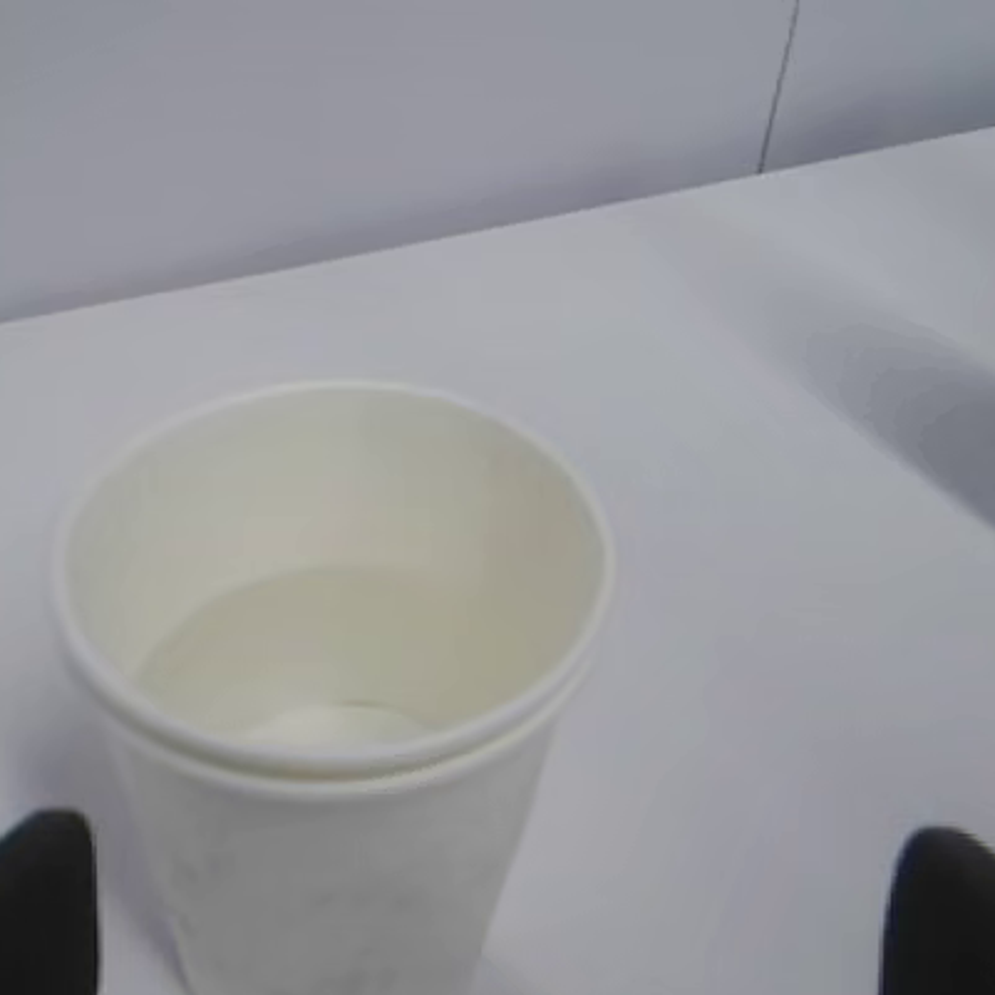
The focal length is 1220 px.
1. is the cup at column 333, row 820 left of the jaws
Yes.
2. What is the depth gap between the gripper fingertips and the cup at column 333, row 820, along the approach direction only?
0.014 m.
